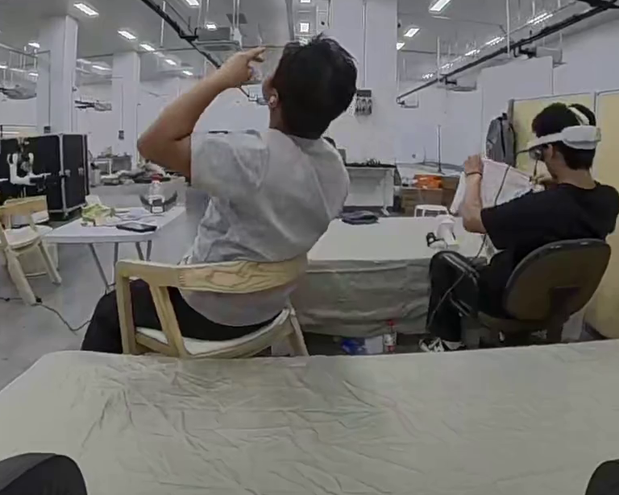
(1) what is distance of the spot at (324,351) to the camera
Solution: About 218.5 centimeters from the camera.
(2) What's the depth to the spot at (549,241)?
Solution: Roughly 135.7 centimeters from the viewpoint.
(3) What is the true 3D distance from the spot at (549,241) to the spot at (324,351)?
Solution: About 120.7 centimeters apart.
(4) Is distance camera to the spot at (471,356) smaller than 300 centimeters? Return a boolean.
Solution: true
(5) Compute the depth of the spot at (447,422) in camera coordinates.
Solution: Approximately 82.2 centimeters.
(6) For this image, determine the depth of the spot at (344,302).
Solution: The spot at (344,302) sits about 209.6 centimeters away.
